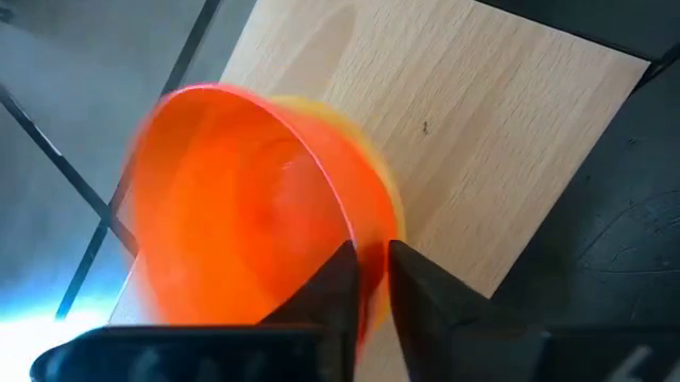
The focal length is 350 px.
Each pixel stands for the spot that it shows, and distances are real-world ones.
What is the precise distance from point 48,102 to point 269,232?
193.4 centimetres

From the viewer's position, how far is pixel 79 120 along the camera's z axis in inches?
56.94

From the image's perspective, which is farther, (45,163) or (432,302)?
(45,163)

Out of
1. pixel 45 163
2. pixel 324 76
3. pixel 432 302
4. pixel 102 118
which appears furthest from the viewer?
pixel 45 163

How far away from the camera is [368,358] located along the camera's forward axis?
17.7 cm

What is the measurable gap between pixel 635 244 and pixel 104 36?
1.770 meters

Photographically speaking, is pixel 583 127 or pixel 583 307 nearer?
pixel 583 127

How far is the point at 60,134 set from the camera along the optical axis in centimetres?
149.3

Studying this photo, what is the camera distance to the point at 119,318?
25.3 centimetres

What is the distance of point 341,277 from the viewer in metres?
0.077

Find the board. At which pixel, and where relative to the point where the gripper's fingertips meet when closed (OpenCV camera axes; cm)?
(479, 126), offset (5.3, -5.0, 4.8)

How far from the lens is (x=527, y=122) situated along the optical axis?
15.0 cm

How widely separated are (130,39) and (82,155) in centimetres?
52.7

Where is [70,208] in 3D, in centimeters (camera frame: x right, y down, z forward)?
(-121.6, 6.3, 151.9)

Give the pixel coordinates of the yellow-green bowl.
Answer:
(378, 159)

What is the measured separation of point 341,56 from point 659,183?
0.543ft

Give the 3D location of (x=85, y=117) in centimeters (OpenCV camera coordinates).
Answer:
(-108.0, -32.5, 142.8)

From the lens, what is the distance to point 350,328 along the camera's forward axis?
0.222 ft

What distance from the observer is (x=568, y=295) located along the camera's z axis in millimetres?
171
